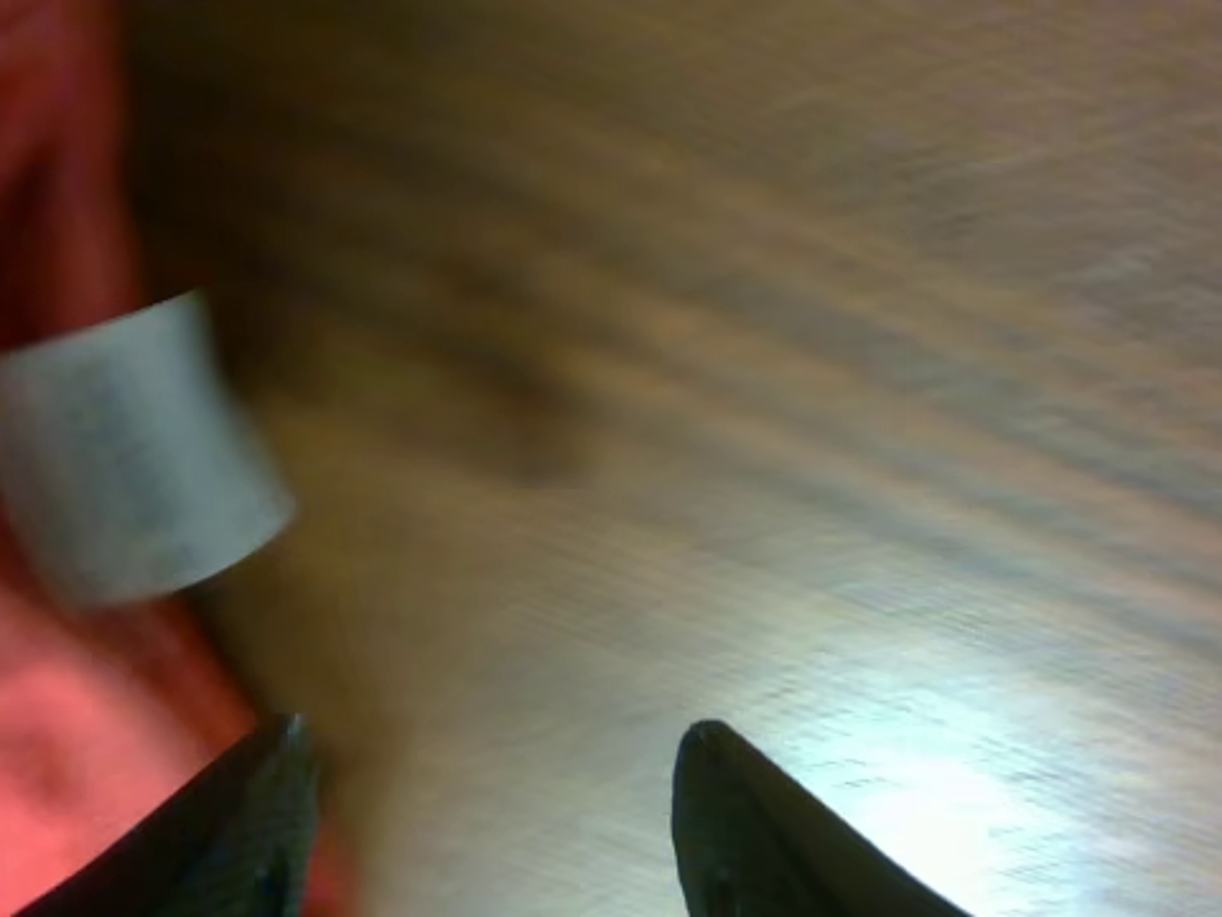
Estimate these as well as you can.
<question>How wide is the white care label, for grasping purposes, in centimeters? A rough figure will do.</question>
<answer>roughly 4 cm</answer>
